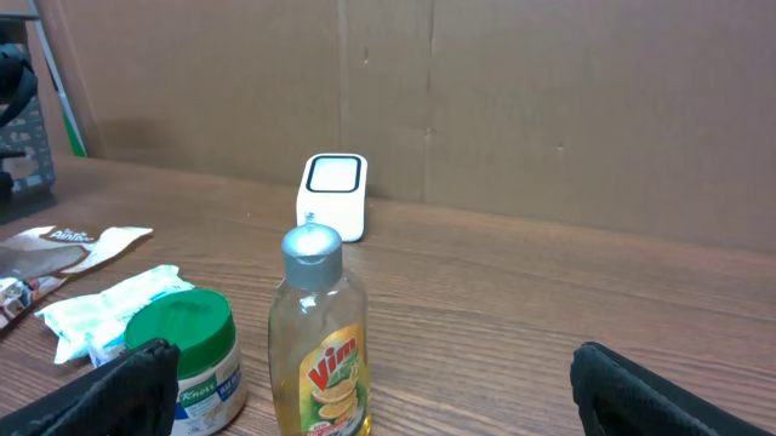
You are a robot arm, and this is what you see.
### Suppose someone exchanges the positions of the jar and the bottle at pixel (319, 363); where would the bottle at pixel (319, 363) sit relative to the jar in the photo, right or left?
left

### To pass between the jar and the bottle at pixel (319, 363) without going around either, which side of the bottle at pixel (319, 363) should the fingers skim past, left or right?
left

